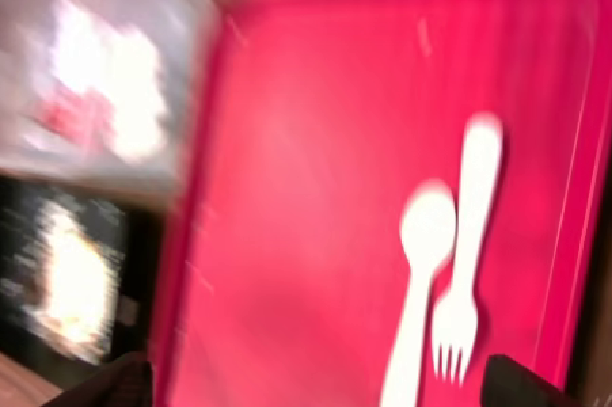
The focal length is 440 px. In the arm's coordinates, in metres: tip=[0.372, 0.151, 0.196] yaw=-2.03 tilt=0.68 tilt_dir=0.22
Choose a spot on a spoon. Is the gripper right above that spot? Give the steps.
Spoon: at (414, 303)
Spot straight below the gripper: (462, 297)
Gap right in the image ≈ -0.031 m
Gap up in the image ≈ -0.005 m
Image right, in the arm's axes = (cos(yaw), sin(yaw)) = (cos(-2.03), sin(-2.03)) = (-0.443, -0.896)
Image up, in the arm's axes = (-sin(yaw), cos(yaw)) = (0.896, -0.443)
Move = gap right · image right + gap up · image up = -0.031 · (-0.443, -0.896) + (-0.005) · (0.896, -0.443) = (0.009, 0.030) m
Goal = tip + move = (0.372, 0.151) + (0.009, 0.030) = (0.381, 0.181) m
Distance to move = √(0.009² + 0.030²) = 0.031 m
Lined up (within 0.02 m)? 0.031 ≥ 0.02, so no
